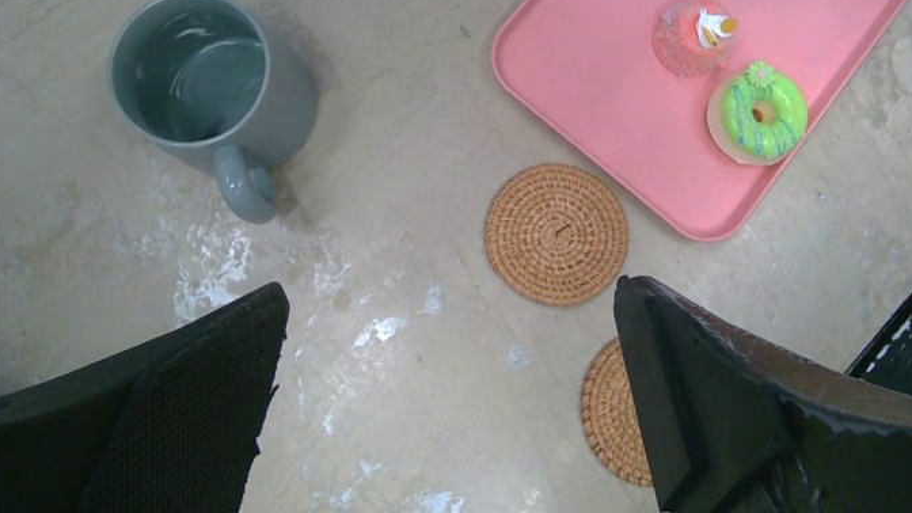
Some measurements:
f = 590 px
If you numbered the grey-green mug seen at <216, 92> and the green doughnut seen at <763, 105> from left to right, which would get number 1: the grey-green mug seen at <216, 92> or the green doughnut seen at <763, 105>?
the grey-green mug

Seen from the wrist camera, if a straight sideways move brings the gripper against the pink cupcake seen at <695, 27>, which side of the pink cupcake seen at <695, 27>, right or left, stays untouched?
right

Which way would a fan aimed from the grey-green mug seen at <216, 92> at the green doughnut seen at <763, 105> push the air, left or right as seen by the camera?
right

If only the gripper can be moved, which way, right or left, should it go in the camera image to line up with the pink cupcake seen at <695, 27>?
right

